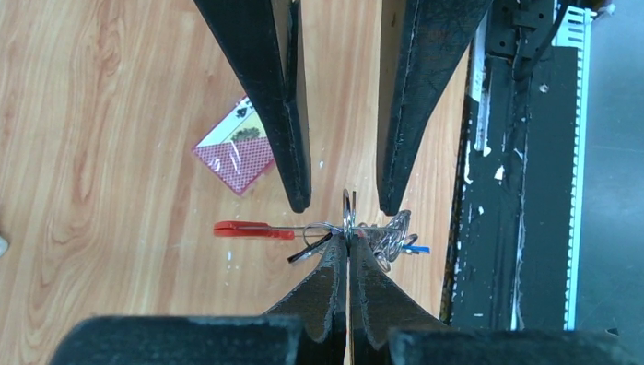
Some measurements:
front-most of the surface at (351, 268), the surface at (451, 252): the surface at (351, 268)
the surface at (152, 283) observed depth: 38cm
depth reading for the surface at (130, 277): 39cm
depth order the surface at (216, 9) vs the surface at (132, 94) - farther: the surface at (132, 94)
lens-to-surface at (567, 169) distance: 40cm
